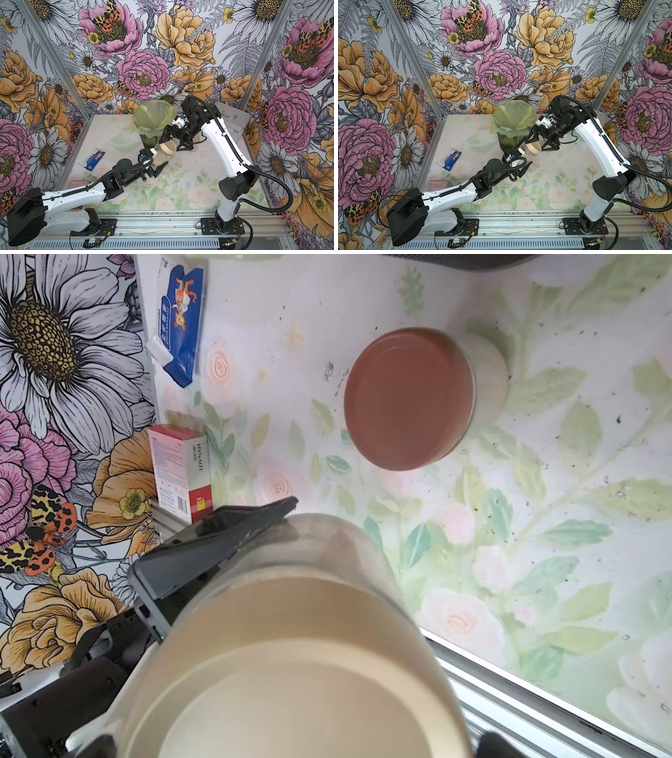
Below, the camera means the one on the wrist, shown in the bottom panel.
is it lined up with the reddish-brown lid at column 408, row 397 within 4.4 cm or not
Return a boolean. False
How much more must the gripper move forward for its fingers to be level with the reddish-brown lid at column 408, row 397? About 179 mm
